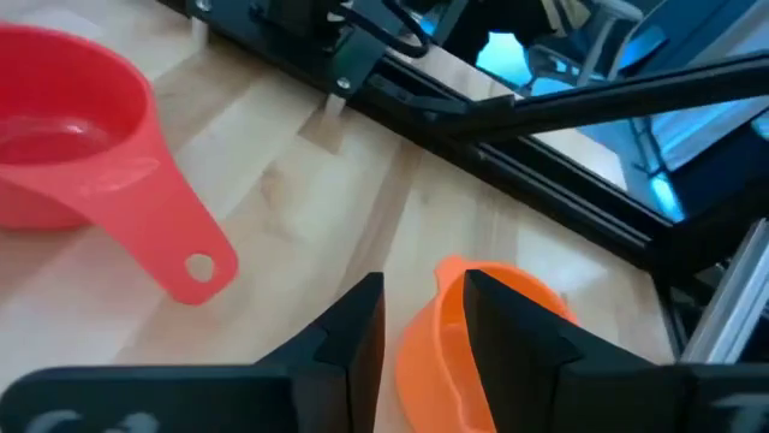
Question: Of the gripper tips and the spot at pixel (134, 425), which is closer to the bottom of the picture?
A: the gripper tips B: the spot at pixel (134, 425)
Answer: B

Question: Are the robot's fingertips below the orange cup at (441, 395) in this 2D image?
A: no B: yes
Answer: A

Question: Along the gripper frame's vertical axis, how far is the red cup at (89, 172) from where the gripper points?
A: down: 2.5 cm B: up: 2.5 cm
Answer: B

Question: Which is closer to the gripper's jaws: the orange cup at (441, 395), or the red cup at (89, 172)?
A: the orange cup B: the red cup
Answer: A

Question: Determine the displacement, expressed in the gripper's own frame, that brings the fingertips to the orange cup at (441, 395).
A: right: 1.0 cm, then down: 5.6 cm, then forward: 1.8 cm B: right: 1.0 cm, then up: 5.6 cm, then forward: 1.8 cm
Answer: A

